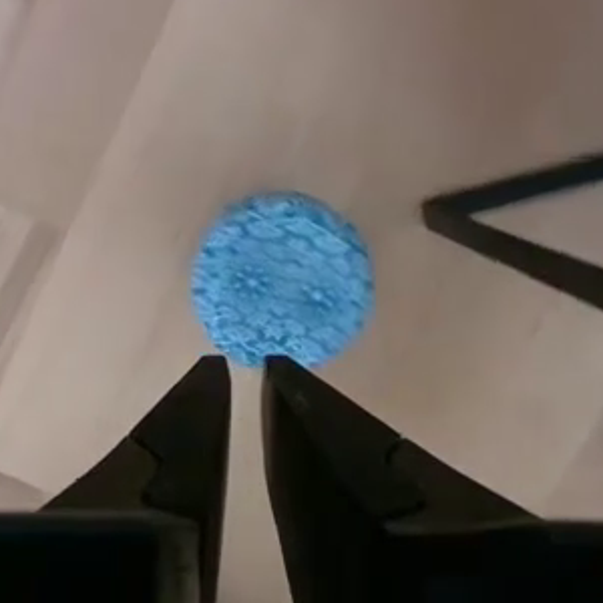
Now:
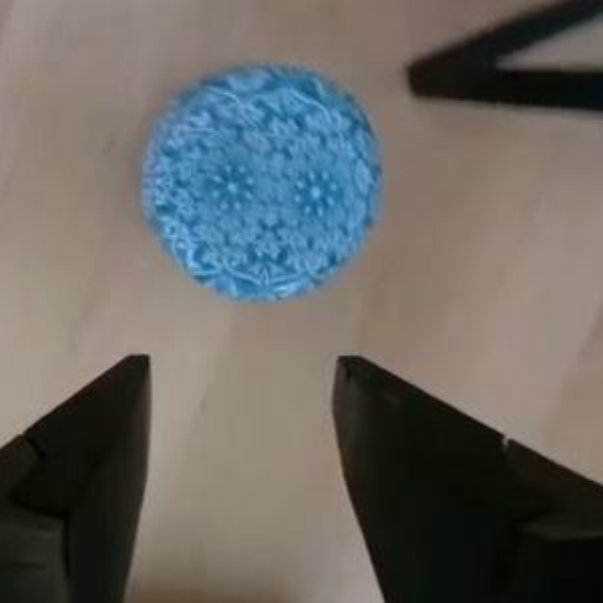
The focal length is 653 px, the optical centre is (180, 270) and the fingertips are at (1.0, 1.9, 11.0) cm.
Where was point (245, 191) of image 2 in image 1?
[261, 286]
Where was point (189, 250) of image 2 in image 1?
[212, 323]
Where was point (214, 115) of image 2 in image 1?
[243, 229]
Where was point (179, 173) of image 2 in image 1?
[212, 267]
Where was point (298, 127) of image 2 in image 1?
[308, 245]
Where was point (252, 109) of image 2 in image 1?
[273, 228]
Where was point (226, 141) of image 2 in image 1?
[250, 248]
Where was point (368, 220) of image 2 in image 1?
[359, 322]
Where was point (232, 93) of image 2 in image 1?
[258, 215]
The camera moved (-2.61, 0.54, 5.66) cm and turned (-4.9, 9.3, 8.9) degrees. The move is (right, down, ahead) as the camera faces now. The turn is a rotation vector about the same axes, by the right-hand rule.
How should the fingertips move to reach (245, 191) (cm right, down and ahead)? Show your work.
In image 1: (261, 286)
Lens distortion: small
With the camera's turn undone = (261, 286) rotated by (4.9, -9.3, -8.9) degrees = (152, 226)
Shift in x = 152 - 245 = -93 px
Pixels from centre = 152 - 180 = -28 px
Depth = (focal length * move right - pixels from centre * move ahead) / shift = (653 * (-2.61) - (-28) * 5.66) / (-93) = (-1704.33 - (-158.48)) / (-93) = -1545.85 / (-93) = 16.6 cm
Right of the camera = (x - centre x) * depth / focal length = (245 - 180) * 16.6 / 653 = 1.7 cm
Down from the camera = (y - centre y) * depth / focal length = (191 - 270) * 16.6 / 653 = -2.0 cm
Offset = (right, down, depth) - fingertips = (1.7, -2.0, 16.6) - (1.0, 1.9, 11.0) = (0.7, -3.9, 5.6) cm
Is that point where the fingertips would close? no
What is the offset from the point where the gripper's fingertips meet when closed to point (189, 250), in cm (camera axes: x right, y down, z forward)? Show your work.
In image 1: (212, 323)
Lens distortion: small
With the camera's turn undone = (212, 323) rotated by (4.9, -9.3, -8.9) degrees = (110, 270)
Shift in x = 110 - 189 = -79 px
Pixels from centre = 110 - 180 = -70 px
Depth = (focal length * move right - pixels from centre * move ahead) / shift = (653 * (-2.61) - (-70) * 5.66) / (-79) = (-1704.33 - (-396.2)) / (-79) = -1308.13 / (-79) = 16.6 cm
Right of the camera = (x - centre x) * depth / focal length = (189 - 180) * 16.6 / 653 = 0.2 cm
Down from the camera = (y - centre y) * depth / focal length = (250 - 270) * 16.6 / 653 = -0.5 cm
Offset = (right, down, depth) - fingertips = (0.2, -0.5, 16.6) - (1.0, 1.9, 11.0) = (-0.8, -2.4, 5.6) cm
Is that point where the fingertips would close? no
